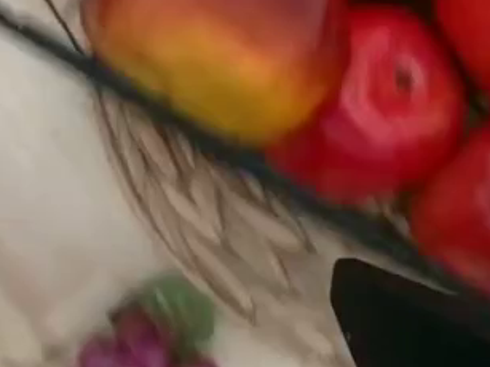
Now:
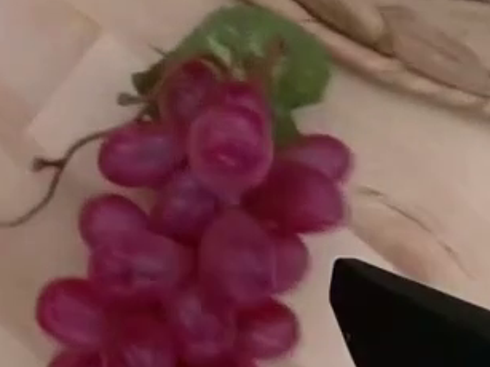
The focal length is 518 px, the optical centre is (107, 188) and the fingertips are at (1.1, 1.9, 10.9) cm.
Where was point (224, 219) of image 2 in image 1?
out of view
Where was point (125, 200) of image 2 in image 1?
out of view
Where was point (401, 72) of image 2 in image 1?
[261, 334]
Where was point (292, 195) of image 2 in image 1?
out of view
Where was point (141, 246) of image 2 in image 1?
out of view
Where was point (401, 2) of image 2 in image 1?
[263, 300]
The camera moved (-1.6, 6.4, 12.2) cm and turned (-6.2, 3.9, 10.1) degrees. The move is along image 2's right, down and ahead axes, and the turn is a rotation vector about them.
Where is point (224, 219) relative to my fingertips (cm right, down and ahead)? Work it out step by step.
Same point in image 1: out of view, so can't triangulate
Depth by eye ≈ 11.3 cm
Right of the camera = (x − centre x) × depth ÷ focal length = (224 − 107) × 11.3 ÷ 518 = 2.6 cm
Down from the camera = (y − centre y) × depth ÷ focal length = (219 − 188) × 11.3 ÷ 518 = 0.7 cm
Offset = (right, down, depth) − fingertips = (2.6, 0.7, 11.3) − (1.1, 1.9, 10.9) = (1.5, -1.2, 0.4) cm
Between the fingers? maybe
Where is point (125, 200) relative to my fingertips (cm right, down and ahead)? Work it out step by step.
Same point in image 1: out of view, so can't triangulate
Depth by eye ≈ 12.9 cm
Right of the camera = (x − centre x) × depth ÷ focal length = (125 − 107) × 12.9 ÷ 518 = 0.4 cm
Down from the camera = (y − centre y) × depth ÷ focal length = (200 − 188) × 12.9 ÷ 518 = 0.3 cm
Offset = (right, down, depth) − fingertips = (0.4, 0.3, 12.9) − (1.1, 1.9, 10.9) = (-0.7, -1.6, 2.0) cm
Between the fingers? no
